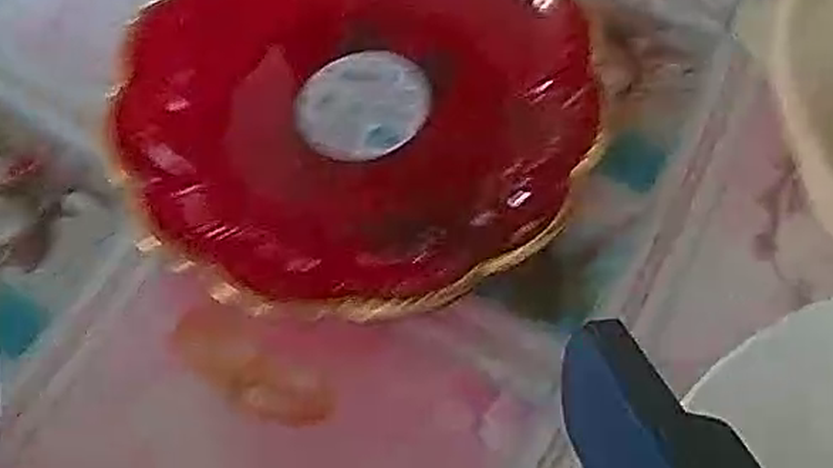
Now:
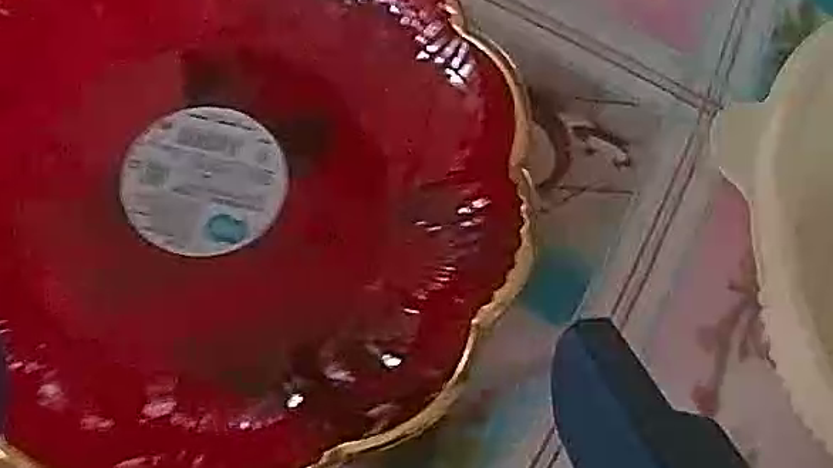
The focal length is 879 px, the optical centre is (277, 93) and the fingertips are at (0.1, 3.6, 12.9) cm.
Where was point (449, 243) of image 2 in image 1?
[550, 130]
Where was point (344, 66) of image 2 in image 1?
[461, 11]
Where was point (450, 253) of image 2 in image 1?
[551, 137]
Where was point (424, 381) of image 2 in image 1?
[538, 223]
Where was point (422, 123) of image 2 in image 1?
[524, 46]
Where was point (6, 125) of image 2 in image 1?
[209, 73]
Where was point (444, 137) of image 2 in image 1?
[541, 55]
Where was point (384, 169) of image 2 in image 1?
[498, 82]
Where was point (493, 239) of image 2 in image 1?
[582, 124]
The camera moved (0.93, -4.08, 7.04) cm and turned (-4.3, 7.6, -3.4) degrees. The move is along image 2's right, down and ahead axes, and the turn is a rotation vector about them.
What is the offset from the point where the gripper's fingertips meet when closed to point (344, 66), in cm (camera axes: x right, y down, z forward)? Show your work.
Match in image 1: (461, 11)
Lens distortion: small
Corrected for the turn = (461, 11) rotated by (4.3, -7.6, 3.4) degrees = (349, -46)
Parallax in y = -46 - 66 = -112 px
Pixels from centre = -46 - 93 = -139 px
Depth = (focal length · move down - pixels from centre · move ahead) / parallax = (879 · (-4.08) - (-139) · 7.04) / (-112) = (-3586.32 - (-978.56)) / (-112) = -2607.76 / (-112) = 23.3 cm
Right of the camera = (x - centre x) · depth / focal length = (344 - 277) · 23.3 / 879 = 1.8 cm
Down from the camera = (y - centre y) · depth / focal length = (66 - 93) · 23.3 / 879 = -0.7 cm
Offset = (right, down, depth) - fingertips = (1.8, -0.7, 23.3) - (0.1, 3.6, 12.9) = (1.7, -4.3, 10.4) cm
If I closed now, would that point be between the fingertips? no
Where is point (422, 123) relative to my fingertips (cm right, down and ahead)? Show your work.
Match in image 1: (524, 46)
Lens distortion: small
Corrected for the turn = (524, 46) rotated by (4.3, -7.6, 3.4) degrees = (407, -7)
Parallax in y = -7 - 123 = -130 px
Pixels from centre = -7 - 93 = -100 px
Depth = (focal length · move down - pixels from centre · move ahead) / parallax = (879 · (-4.08) - (-100) · 7.04) / (-130) = (-3586.32 - (-704)) / (-130) = -2882.32 / (-130) = 22.2 cm
Right of the camera = (x - centre x) · depth / focal length = (422 - 277) · 22.2 / 879 = 3.7 cm
Down from the camera = (y - centre y) · depth / focal length = (123 - 93) · 22.2 / 879 = 0.8 cm
Offset = (right, down, depth) - fingertips = (3.7, 0.8, 22.2) - (0.1, 3.6, 12.9) = (3.6, -2.8, 9.3) cm
If I closed now, would that point be between the fingertips? no
